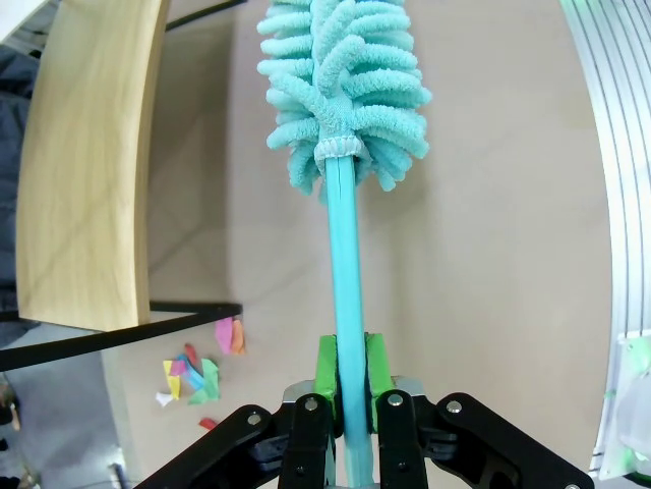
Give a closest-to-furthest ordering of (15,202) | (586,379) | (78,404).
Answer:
(586,379) → (15,202) → (78,404)

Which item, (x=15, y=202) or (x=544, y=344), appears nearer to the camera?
(x=544, y=344)

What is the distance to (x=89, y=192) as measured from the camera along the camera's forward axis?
0.256 metres

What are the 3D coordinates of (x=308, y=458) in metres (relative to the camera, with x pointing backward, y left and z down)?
(-0.079, 0.005, 0.050)

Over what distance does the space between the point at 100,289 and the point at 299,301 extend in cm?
19.8

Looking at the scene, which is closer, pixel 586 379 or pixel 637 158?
pixel 586 379

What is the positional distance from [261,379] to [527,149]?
370 millimetres

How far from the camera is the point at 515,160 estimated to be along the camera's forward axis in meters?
0.326

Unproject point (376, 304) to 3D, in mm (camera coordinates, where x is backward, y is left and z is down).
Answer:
(-358, -47, 52)

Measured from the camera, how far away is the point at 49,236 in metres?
0.271

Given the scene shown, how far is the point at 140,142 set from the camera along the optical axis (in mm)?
246

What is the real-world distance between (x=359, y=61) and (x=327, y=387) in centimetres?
11.7

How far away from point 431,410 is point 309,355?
0.939 feet

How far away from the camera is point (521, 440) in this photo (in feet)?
0.248

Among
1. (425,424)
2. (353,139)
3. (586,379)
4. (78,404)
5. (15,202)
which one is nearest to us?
(425,424)

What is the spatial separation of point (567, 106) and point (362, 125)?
317 millimetres

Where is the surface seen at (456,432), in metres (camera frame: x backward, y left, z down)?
(-0.087, -0.034, 0.049)

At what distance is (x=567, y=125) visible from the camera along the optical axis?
31.0cm

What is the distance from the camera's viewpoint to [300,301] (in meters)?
0.378

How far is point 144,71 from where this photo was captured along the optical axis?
0.245 meters

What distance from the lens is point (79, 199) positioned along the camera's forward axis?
25.9 centimetres

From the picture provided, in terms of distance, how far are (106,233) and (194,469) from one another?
0.764 ft

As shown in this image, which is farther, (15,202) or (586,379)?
(15,202)
